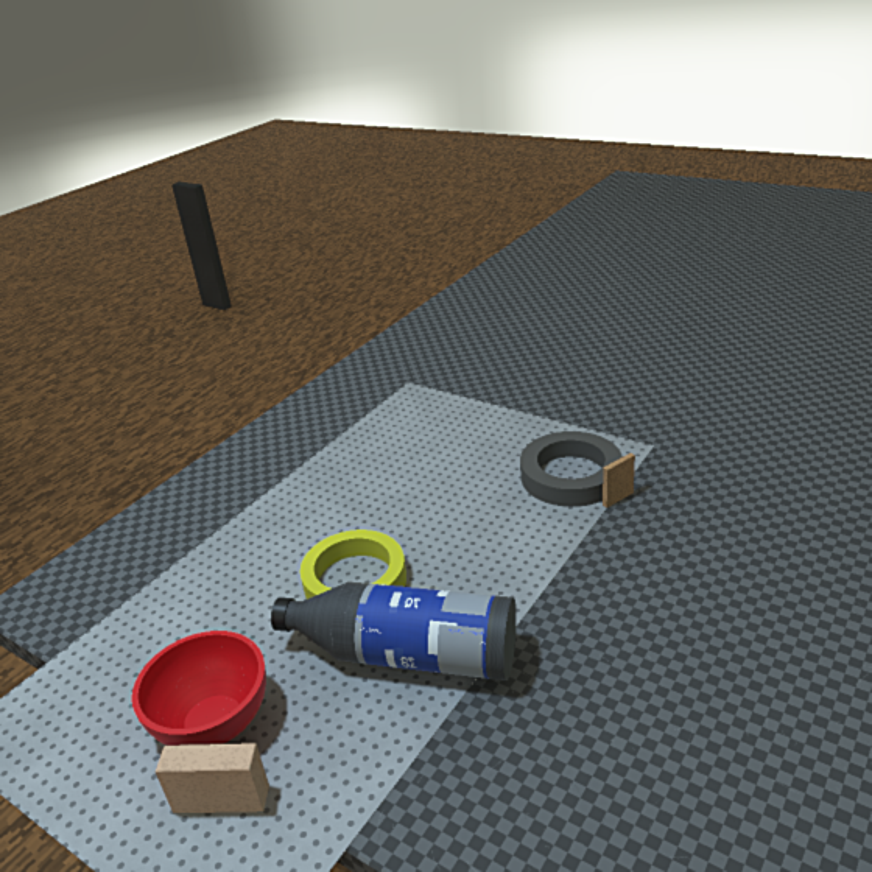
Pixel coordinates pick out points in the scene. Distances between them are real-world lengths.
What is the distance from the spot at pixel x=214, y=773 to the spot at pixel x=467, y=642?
21.6 cm
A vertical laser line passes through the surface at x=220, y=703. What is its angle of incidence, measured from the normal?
2°
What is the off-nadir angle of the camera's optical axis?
57°
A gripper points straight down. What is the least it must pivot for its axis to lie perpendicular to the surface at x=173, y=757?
0°
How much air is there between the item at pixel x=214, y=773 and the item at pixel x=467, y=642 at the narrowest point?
11.3 cm
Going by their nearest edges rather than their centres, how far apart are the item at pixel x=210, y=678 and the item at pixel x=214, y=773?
1.1 cm
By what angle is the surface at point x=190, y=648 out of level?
80°
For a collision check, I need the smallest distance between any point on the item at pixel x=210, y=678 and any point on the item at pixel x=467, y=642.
3.2 cm
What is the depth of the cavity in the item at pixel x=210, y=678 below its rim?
4.9 cm
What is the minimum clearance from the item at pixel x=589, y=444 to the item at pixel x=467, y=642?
19.6 cm
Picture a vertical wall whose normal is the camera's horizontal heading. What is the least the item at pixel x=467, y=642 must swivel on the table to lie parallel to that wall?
13°
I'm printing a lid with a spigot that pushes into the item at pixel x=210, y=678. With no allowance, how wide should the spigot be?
9.7 cm
